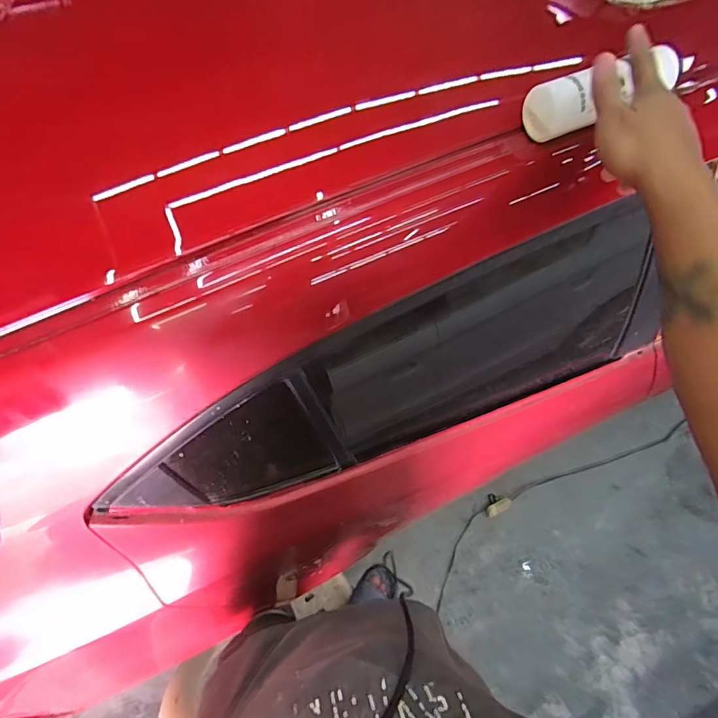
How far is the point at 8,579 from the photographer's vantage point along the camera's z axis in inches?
55.93

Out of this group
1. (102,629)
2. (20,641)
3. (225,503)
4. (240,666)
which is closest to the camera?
(240,666)

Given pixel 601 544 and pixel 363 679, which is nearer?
pixel 363 679

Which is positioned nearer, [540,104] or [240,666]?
[540,104]

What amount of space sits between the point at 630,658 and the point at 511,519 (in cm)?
64.6

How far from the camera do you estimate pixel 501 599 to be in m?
1.696

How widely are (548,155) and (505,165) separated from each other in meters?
0.064

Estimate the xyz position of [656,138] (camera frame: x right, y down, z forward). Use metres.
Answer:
(0.256, -0.190, 0.373)

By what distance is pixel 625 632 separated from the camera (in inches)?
66.34

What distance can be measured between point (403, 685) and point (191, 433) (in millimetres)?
343

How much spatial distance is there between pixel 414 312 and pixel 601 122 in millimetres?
1308

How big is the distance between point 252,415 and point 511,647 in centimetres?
165.1

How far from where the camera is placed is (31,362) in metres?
0.436

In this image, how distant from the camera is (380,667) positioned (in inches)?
13.61

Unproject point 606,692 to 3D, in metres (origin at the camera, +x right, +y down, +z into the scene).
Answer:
(0.928, 1.249, 1.623)

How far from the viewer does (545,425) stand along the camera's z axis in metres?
1.044

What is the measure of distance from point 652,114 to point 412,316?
134.3cm

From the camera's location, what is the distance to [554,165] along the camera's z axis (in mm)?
569

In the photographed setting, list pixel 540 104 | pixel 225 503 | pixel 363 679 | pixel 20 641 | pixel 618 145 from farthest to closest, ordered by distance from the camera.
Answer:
pixel 20 641 > pixel 225 503 > pixel 540 104 > pixel 618 145 > pixel 363 679

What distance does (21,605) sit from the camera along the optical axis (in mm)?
1449

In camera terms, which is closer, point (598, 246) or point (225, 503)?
point (225, 503)

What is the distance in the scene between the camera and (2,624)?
141.7 centimetres

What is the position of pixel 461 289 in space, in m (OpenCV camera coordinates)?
(0.408, -0.276, 1.714)
